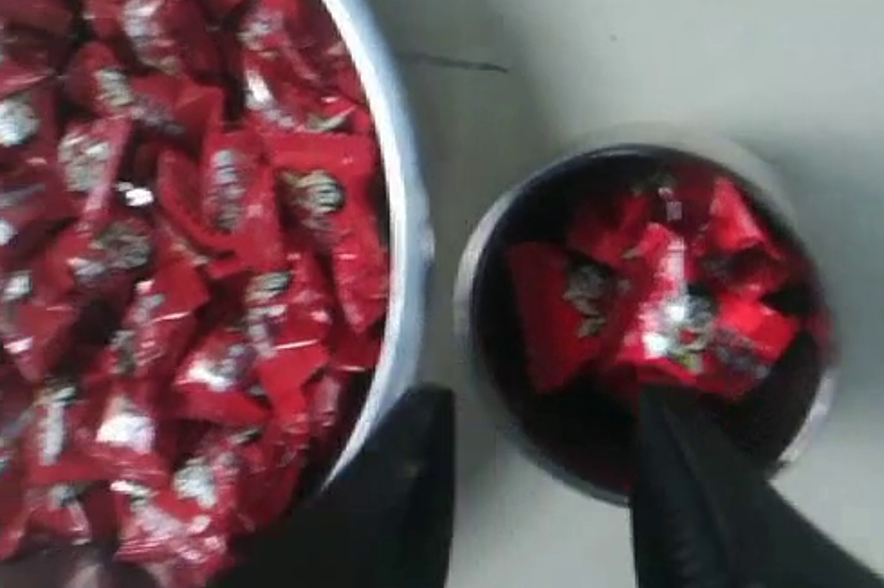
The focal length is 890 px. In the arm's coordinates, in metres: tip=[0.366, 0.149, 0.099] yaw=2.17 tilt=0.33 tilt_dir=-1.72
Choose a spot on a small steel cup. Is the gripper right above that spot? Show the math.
Small steel cup: pixel (491, 240)
Where the gripper would land: (608, 340)
Error right in the image ~ -0.019 m
Error up in the image ~ 0.022 m
Image right, in the arm's axes = (cos(yaw), sin(yaw)) = (cos(2.17), sin(2.17)) = (-0.564, 0.826)
Image up, in the arm's axes = (-sin(yaw), cos(yaw)) = (-0.826, -0.564)
Move = error right * image right + error up * image up = -0.019 * (-0.564, 0.826) + 0.022 * (-0.826, -0.564) = (-0.007, -0.028) m
Goal = tip + move = (0.366, 0.149) + (-0.007, -0.028) = (0.359, 0.121) m
Length of the move = sqrt((-0.007)**2 + (-0.028)**2) = 0.029 m
Lined up (within 0.02 m)? 0.029 >= 0.02, so no
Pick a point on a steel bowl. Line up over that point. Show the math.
Steel bowl: pixel (395, 202)
Where the gripper would land: (608, 340)
Error right in the image ~ -0.054 m
Error up in the image ~ 0.022 m
Image right, in the arm's axes = (cos(yaw), sin(yaw)) = (cos(2.17), sin(2.17)) = (-0.564, 0.826)
Image up, in the arm's axes = (-sin(yaw), cos(yaw)) = (-0.826, -0.564)
Move = error right * image right + error up * image up = -0.054 * (-0.564, 0.826) + 0.022 * (-0.826, -0.564) = (0.012, -0.057) m
Goal = tip + move = (0.366, 0.149) + (0.012, -0.057) = (0.378, 0.092) m
Length of the move = sqrt(0.012**2 + (-0.057)**2) = 0.058 m
Lined up to begin with (within 0.02 m)? 0.058 >= 0.02, so no
